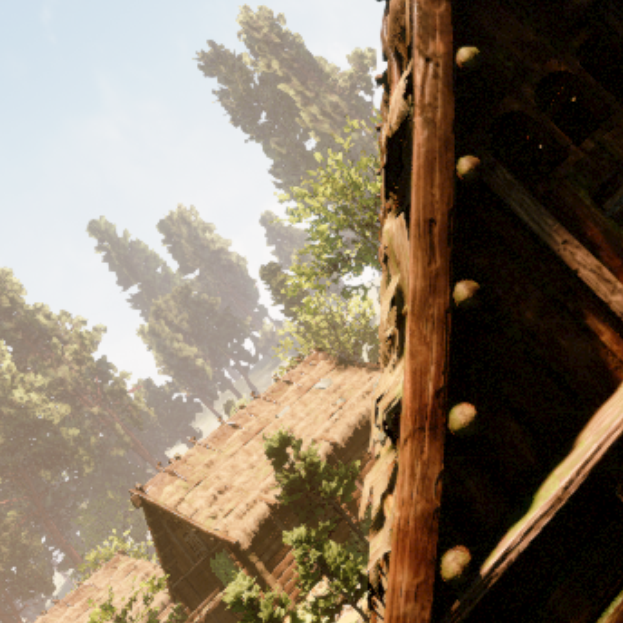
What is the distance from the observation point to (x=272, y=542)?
1045 inches

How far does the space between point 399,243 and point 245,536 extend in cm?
2324

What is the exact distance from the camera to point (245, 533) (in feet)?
85.1

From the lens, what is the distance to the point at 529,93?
4.84m

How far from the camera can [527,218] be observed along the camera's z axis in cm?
465

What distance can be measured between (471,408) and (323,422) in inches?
1063

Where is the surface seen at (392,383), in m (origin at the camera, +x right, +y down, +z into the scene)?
(0.69, 0.54, 4.78)

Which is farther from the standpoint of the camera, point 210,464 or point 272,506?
point 210,464

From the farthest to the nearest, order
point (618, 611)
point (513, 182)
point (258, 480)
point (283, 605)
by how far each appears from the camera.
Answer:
point (258, 480)
point (283, 605)
point (513, 182)
point (618, 611)

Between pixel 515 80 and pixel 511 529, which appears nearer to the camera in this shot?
pixel 511 529

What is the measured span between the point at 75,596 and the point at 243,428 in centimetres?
2198

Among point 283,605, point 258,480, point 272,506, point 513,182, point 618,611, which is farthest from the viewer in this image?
point 258,480

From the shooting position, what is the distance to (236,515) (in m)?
26.6

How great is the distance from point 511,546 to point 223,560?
2475 centimetres

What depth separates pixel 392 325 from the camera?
7898 mm

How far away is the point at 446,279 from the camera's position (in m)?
4.26

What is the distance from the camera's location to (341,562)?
17.8 meters

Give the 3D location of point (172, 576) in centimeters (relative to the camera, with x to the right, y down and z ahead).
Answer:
(-608, 1217, 3189)

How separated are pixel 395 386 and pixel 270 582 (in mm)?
23094

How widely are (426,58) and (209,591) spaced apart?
29.2 m

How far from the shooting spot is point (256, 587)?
55.2ft

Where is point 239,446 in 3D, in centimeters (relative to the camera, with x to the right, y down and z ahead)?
(-305, 614, 3051)

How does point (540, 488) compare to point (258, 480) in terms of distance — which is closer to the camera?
point (540, 488)
